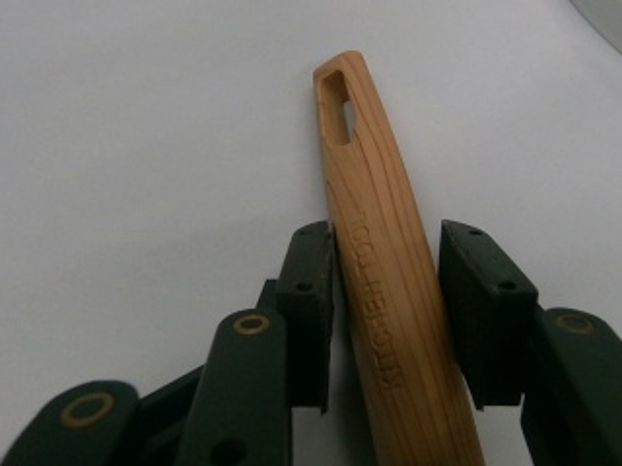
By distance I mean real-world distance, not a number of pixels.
### How far apart, point to point, are the point at (201, 336) and the point at (251, 22)? Answer in a sentence.
The straight-line distance between the point at (201, 336) and the point at (251, 22) is 9.4 centimetres.

### For this image, determine the depth of the point at (304, 439). Answer in a sentence.
As far as I can tell, the point at (304, 439) is 10.2 centimetres from the camera.

### What distance is the point at (251, 22) from the camera at? Answer in a sentence.
The distance from the camera to the point at (251, 22) is 13.0 centimetres.

### Tell me how far it is between the point at (496, 418) and the point at (321, 70). Answer in a sentence.
distance from the point at (496, 418) to the point at (321, 70) is roughly 10.1 centimetres

### Tell which is farther away: the point at (496, 418) or the point at (251, 160). Answer in a sentence.
Checking the point at (496, 418) against the point at (251, 160), the farther from the camera turns out to be the point at (251, 160).

### If I'm looking through this camera, how far away is the point at (321, 70)? Answer in a sentence.
Seen from the camera, the point at (321, 70) lies at a depth of 11.7 centimetres.

### Please tell me the depth of the point at (201, 336) as seen from the camera. Tell me briefly.
The point at (201, 336) is at a depth of 10.8 centimetres.

### Distance of the point at (389, 140) from the lens? Answer in a sentence.
The picture puts the point at (389, 140) at a depth of 10.3 centimetres.

